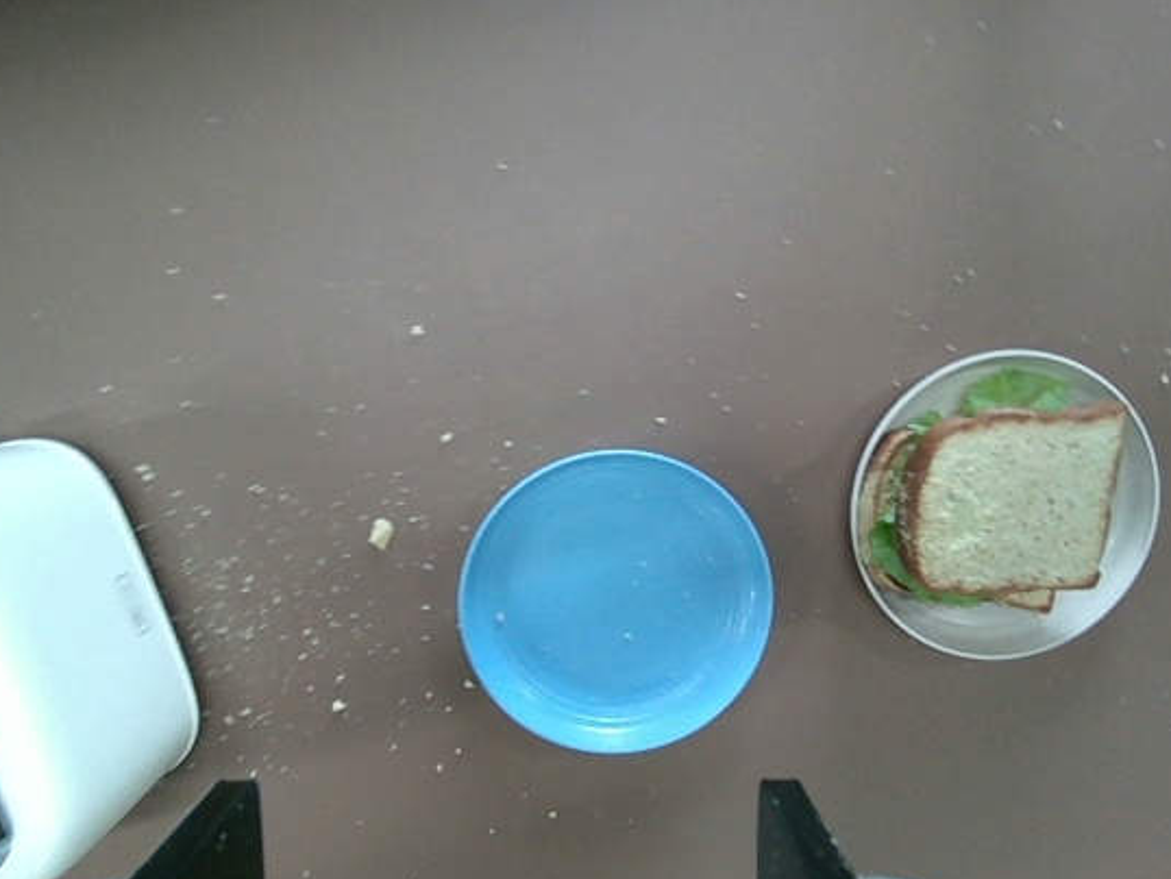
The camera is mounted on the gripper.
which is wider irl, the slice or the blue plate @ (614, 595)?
blue plate
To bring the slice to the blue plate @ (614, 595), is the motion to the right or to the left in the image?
left
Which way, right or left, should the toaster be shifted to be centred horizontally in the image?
right
